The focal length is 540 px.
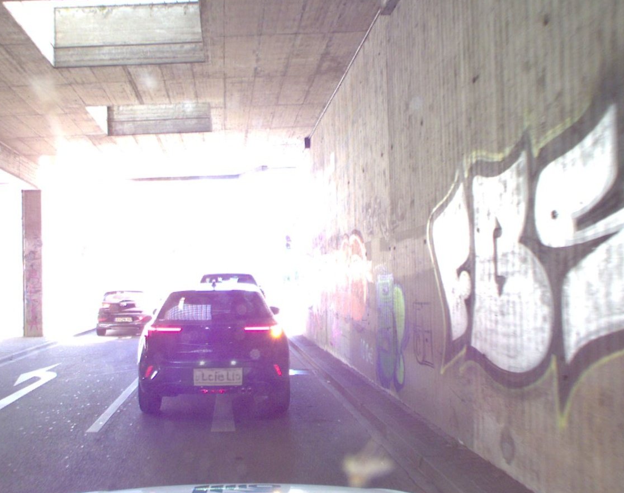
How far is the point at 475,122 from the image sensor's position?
4738 mm

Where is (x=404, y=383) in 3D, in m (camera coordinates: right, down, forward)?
(1.01, 1.58, 6.41)

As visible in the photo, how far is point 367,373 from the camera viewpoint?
8.14 meters

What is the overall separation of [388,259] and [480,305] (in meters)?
2.37

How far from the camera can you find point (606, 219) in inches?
127

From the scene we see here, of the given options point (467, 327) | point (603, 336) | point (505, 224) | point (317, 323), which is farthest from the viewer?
point (317, 323)

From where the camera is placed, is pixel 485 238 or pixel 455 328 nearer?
pixel 485 238

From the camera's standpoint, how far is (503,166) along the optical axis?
14.1ft

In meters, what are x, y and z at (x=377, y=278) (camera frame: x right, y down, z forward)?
(0.83, 0.44, 7.56)

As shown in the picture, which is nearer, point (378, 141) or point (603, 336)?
point (603, 336)

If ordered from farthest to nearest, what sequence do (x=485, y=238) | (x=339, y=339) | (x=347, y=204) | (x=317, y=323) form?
(x=317, y=323) → (x=339, y=339) → (x=347, y=204) → (x=485, y=238)

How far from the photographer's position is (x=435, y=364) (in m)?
5.56

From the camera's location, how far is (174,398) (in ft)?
18.1

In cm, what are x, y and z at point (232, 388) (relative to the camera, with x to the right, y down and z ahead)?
(-88, 151, 569)

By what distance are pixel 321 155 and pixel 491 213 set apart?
24.6 feet

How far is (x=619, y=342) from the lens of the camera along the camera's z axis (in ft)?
10.1

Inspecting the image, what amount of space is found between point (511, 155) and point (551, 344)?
4.42 ft

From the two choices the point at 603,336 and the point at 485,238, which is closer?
the point at 603,336

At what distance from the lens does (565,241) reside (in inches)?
140

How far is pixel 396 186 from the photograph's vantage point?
6735mm

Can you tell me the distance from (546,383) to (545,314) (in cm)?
44

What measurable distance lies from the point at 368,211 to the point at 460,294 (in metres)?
3.17

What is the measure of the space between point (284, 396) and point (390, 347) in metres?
1.66
